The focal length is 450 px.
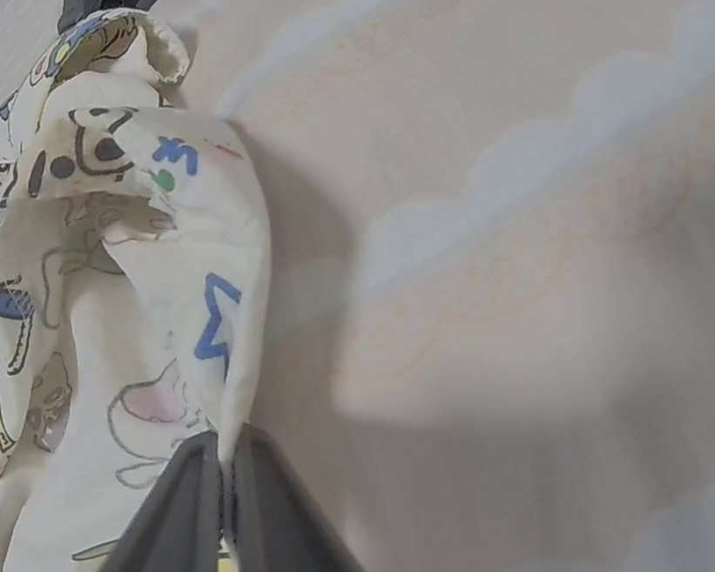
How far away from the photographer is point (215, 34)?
162 millimetres

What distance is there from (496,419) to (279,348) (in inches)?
2.00

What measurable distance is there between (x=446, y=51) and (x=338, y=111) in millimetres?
34

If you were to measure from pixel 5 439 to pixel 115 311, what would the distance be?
2.70 inches

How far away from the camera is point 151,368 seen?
4.43 inches

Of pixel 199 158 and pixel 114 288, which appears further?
pixel 114 288

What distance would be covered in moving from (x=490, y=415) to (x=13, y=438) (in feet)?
0.472

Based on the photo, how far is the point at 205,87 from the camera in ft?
0.503

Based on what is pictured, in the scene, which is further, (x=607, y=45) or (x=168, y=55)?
(x=168, y=55)

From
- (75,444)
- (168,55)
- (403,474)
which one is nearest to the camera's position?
(403,474)

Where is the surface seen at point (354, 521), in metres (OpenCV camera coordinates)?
(0.001, 0.048, 0.092)

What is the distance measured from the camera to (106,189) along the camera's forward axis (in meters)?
0.104

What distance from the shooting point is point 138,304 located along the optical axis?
120 millimetres

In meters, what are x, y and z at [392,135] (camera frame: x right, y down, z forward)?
(0.010, -0.037, 0.112)

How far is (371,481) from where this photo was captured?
0.093 meters

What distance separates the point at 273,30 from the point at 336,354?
4.61 inches

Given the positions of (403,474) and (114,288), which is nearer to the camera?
(403,474)

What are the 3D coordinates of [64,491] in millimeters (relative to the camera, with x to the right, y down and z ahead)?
(-79, 64, 109)

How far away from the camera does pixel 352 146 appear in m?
0.116

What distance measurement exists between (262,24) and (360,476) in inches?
5.93

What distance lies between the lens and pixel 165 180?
9.5cm

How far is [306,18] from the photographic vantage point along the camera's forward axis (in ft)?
0.453

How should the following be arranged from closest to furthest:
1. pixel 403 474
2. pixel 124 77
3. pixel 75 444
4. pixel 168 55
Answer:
pixel 403 474 → pixel 75 444 → pixel 124 77 → pixel 168 55
